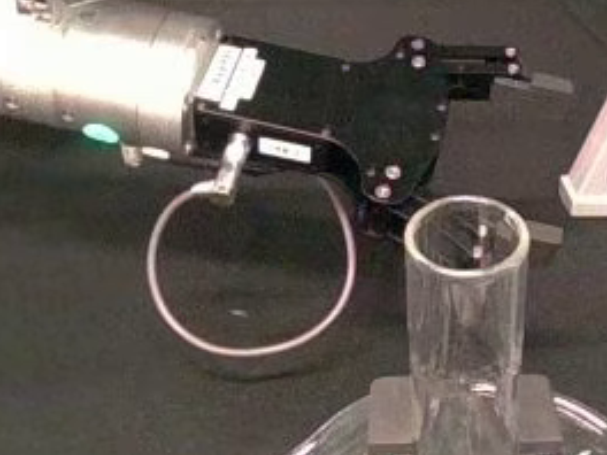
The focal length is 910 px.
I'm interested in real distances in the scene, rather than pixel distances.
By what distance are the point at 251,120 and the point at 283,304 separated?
0.367ft

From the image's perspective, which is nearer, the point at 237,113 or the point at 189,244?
the point at 237,113

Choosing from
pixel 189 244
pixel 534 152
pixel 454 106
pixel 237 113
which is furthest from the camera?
pixel 454 106

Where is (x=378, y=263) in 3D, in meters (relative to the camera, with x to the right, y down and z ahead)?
(0.038, 0.017, 0.457)

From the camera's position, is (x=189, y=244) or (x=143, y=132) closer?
(x=143, y=132)

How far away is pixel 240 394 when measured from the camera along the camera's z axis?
389 mm

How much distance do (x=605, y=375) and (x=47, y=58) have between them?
0.28 m

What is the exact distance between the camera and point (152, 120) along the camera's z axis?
1.162 feet

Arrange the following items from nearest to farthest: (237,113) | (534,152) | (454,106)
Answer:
(237,113) < (534,152) < (454,106)

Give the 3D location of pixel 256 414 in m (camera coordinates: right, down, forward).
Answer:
(-0.018, 0.075, 0.380)

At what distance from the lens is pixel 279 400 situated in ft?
1.26

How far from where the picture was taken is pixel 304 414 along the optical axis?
380mm

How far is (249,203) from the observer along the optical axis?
49.3 centimetres

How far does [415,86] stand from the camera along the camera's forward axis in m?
0.36

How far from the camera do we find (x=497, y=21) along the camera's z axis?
72.0cm

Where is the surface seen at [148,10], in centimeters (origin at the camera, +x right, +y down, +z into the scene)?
(-6.1, -8.6, 35.7)

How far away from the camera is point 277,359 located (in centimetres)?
40.5

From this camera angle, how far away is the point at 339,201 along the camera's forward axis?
392 millimetres

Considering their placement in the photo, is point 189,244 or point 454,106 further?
point 454,106

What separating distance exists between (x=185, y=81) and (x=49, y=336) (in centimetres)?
13.6

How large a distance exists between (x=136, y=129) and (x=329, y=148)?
7.6 cm

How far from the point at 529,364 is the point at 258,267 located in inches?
5.39

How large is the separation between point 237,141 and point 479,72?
4.14 inches
